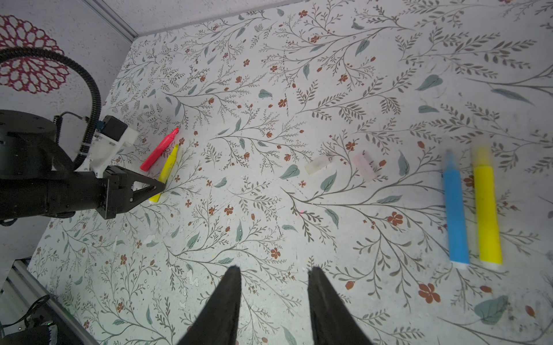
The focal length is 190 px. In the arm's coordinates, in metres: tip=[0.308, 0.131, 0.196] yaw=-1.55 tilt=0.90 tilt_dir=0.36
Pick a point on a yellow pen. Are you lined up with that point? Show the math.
Yellow pen: pixel (484, 186)
Going straight down, the gripper lands at: (327, 257)
Offset right in the image ≈ 0.174 m
Offset up in the image ≈ 0.068 m
Image right, in the arm's axes = (cos(yaw), sin(yaw)) = (cos(-1.55), sin(-1.55)) = (0.021, -1.000)
Image up, in the arm's axes = (-sin(yaw), cos(yaw)) = (1.000, 0.021)
Move = offset right × image right + offset up × image up = 0.174 × (0.021, -1.000) + 0.068 × (1.000, 0.021) = (0.072, -0.173) m
New position = tip + move = (0.308, 0.131) + (0.072, -0.173) = (0.380, -0.042) m
Distance to move = √(0.072² + (-0.173)²) = 0.187 m
Lined up (within 0.02 m)? 0.187 ≥ 0.02, so no
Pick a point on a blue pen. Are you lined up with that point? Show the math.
Blue pen: pixel (459, 259)
Going straight down, the gripper lands at: (327, 257)
Offset right in the image ≈ 0.134 m
Offset up in the image ≈ 0.000 m
Image right, in the arm's axes = (cos(yaw), sin(yaw)) = (cos(-1.55), sin(-1.55)) = (0.021, -1.000)
Image up, in the arm's axes = (-sin(yaw), cos(yaw)) = (1.000, 0.021)
Move = offset right × image right + offset up × image up = 0.134 × (0.021, -1.000) + 0.000 × (1.000, 0.021) = (0.003, -0.134) m
New position = tip + move = (0.308, 0.131) + (0.003, -0.134) = (0.311, -0.003) m
Distance to move = √(0.003² + (-0.134)²) = 0.134 m
Lined up (within 0.02 m)? 0.134 ≥ 0.02, so no
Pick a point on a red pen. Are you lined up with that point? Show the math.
Red pen: pixel (170, 138)
Going straight down, the gripper lands at: (327, 257)
Offset right in the image ≈ -0.312 m
Offset up in the image ≈ 0.224 m
Image right, in the arm's axes = (cos(yaw), sin(yaw)) = (cos(-1.55), sin(-1.55)) = (0.021, -1.000)
Image up, in the arm's axes = (-sin(yaw), cos(yaw)) = (1.000, 0.021)
Move = offset right × image right + offset up × image up = -0.312 × (0.021, -1.000) + 0.224 × (1.000, 0.021) = (0.217, 0.317) m
New position = tip + move = (0.308, 0.131) + (0.217, 0.317) = (0.525, 0.448) m
Distance to move = √(0.217² + 0.317²) = 0.384 m
Lined up (within 0.02 m)? 0.384 ≥ 0.02, so no
